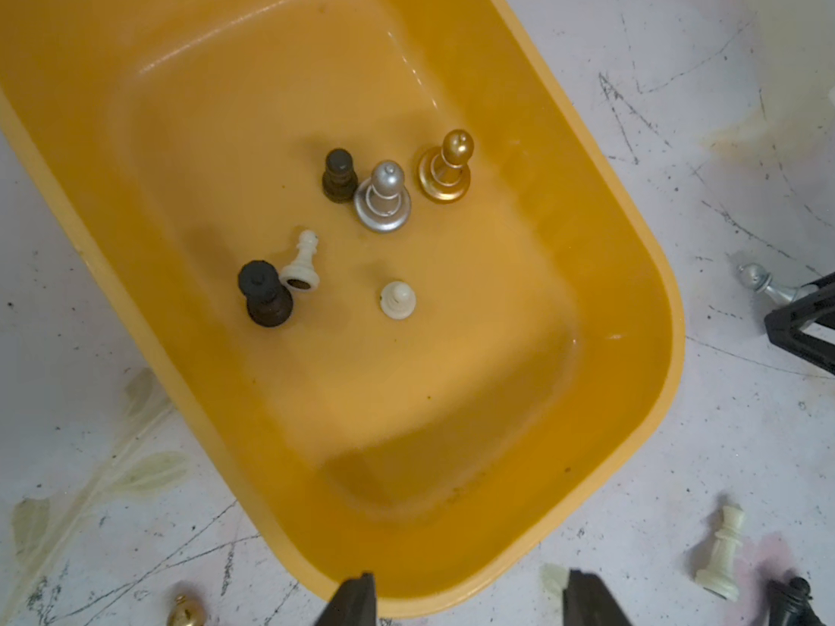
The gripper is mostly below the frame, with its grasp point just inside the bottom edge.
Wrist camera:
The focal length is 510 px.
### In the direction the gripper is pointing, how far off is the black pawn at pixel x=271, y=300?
Roughly 110mm.

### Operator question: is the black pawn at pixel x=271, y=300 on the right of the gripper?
no

